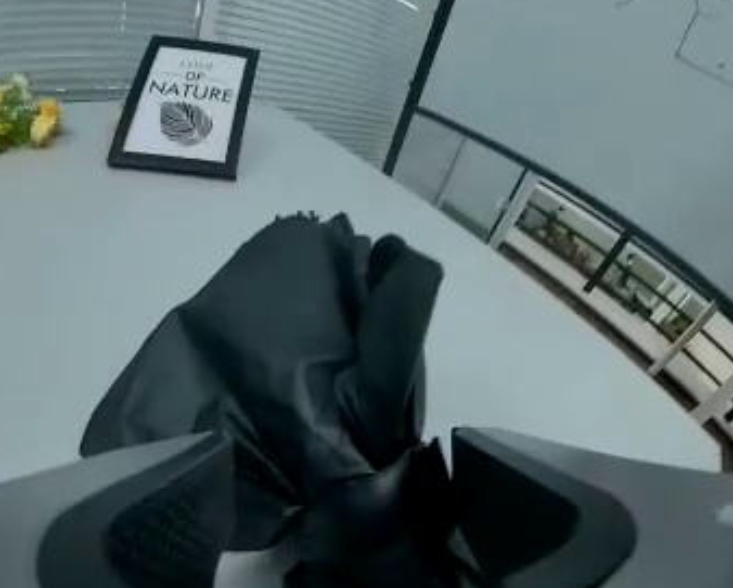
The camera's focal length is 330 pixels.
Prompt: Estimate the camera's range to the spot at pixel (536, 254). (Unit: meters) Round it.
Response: ~2.41 meters.

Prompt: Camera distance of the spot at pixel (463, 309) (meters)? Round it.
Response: ~0.29 meters.

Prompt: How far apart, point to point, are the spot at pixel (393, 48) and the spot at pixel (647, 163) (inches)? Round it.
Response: ~31 inches.

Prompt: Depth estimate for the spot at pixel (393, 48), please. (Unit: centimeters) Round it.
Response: ~86 centimeters.

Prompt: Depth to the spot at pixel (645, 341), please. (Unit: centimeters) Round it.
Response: ~218 centimeters.

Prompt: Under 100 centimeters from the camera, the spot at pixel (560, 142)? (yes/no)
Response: Yes.

